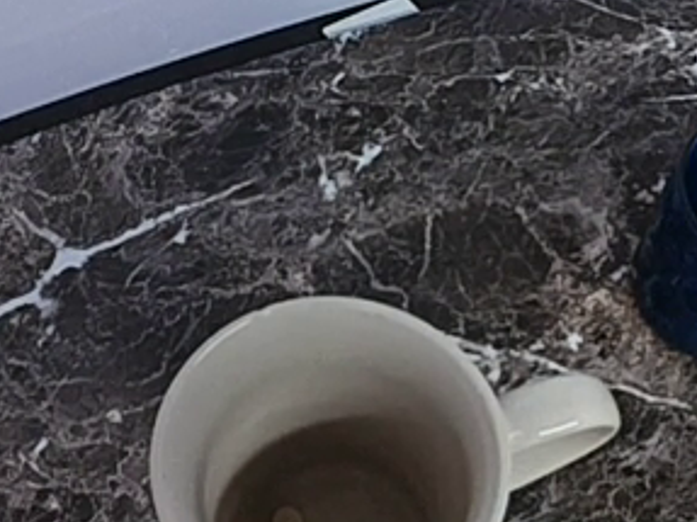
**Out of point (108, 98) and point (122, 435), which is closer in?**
point (122, 435)

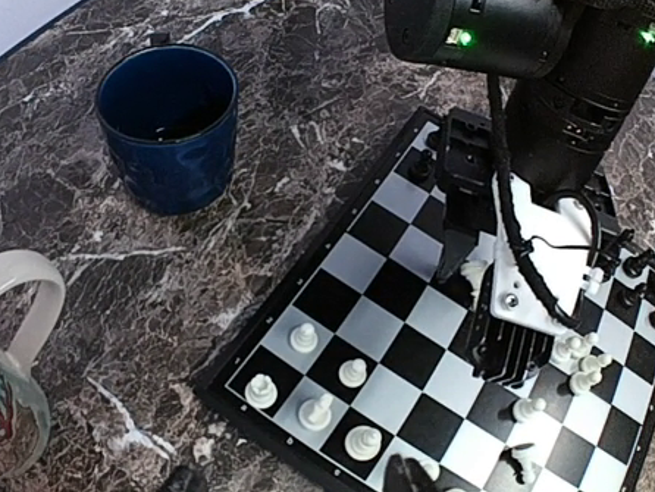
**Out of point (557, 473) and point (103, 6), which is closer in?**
point (557, 473)

